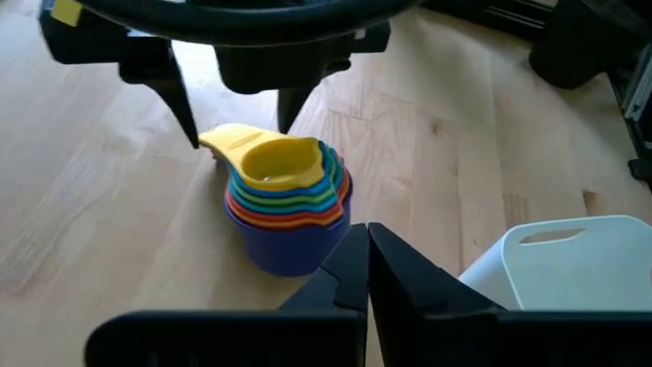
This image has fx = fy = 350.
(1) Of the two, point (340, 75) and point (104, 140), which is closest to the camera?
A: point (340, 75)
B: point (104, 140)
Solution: B
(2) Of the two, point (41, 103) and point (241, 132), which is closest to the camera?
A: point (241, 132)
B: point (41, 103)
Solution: A
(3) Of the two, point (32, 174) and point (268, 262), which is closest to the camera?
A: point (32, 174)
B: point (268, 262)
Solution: B
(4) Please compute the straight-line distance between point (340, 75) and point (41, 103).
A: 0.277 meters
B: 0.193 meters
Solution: A
